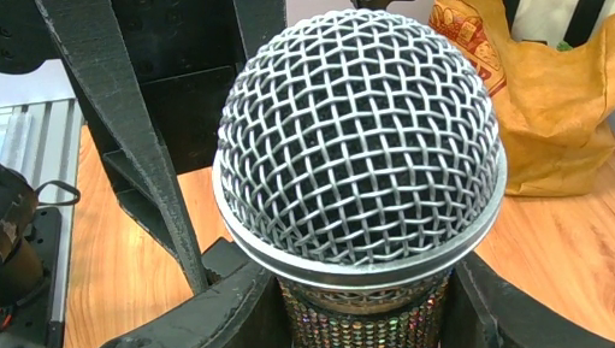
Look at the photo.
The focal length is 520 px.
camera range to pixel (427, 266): 76 mm
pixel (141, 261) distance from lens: 564 mm
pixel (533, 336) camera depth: 72 mm
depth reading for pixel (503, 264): 538 mm
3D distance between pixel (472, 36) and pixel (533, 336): 565 mm
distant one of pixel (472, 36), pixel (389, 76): pixel (472, 36)
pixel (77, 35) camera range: 175 mm
